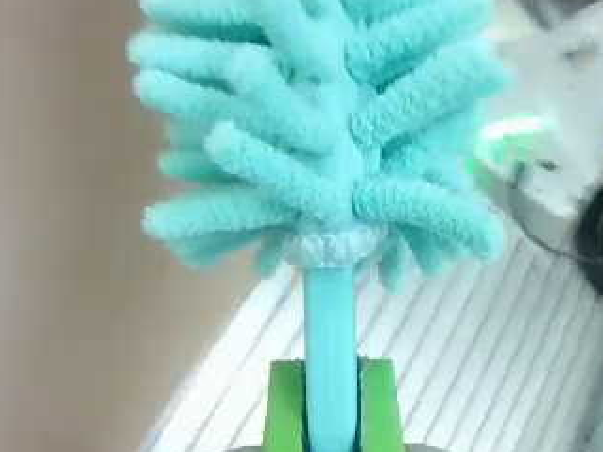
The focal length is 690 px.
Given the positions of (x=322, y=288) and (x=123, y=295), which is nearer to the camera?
(x=322, y=288)

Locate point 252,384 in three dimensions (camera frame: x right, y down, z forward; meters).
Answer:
(-0.043, 0.138, 0.586)

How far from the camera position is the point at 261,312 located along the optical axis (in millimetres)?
602

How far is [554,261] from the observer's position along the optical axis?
0.729m

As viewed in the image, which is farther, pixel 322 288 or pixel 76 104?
pixel 76 104

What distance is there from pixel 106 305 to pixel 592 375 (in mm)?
585

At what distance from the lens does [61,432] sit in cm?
37.2

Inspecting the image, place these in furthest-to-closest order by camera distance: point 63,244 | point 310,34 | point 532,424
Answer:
point 532,424, point 63,244, point 310,34

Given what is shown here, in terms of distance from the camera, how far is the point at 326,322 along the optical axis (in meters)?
0.133

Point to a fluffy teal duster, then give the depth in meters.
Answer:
(322, 12), 0.125 meters

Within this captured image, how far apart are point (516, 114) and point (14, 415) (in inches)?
20.03

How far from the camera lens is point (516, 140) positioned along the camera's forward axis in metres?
0.643

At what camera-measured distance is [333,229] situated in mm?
129

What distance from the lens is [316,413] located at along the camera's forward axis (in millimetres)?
128

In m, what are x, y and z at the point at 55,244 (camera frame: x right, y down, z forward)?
(-0.147, 0.011, 0.393)

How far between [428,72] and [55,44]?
1.171 feet

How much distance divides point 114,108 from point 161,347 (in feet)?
0.513

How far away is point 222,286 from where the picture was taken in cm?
44.7
